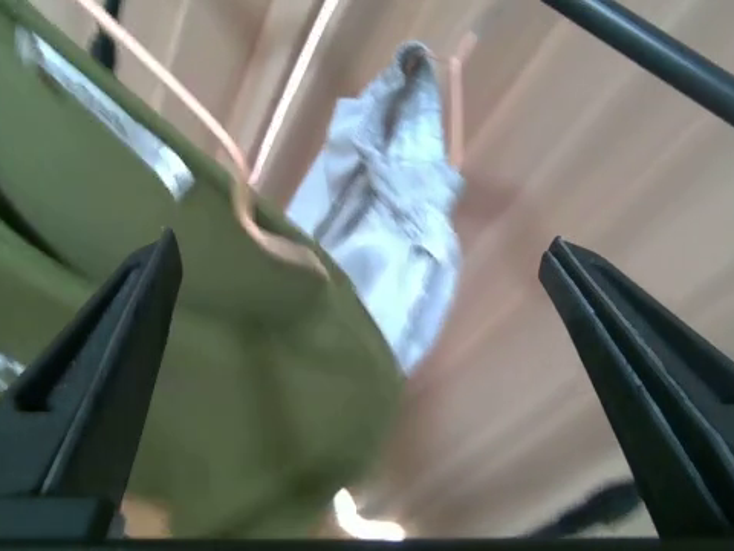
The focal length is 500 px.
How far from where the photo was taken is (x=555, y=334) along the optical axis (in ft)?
2.775

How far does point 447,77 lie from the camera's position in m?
0.688

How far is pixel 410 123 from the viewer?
1.535ft

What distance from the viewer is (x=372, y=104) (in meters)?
0.478

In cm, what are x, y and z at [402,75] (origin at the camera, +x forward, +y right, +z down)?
(46.9, 3.3, -18.7)

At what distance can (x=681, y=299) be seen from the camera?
739 mm

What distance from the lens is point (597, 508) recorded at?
0.491m

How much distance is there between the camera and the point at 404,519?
49.24 inches

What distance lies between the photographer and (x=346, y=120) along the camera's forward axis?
1.632 feet

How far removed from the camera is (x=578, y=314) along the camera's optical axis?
13.7 cm
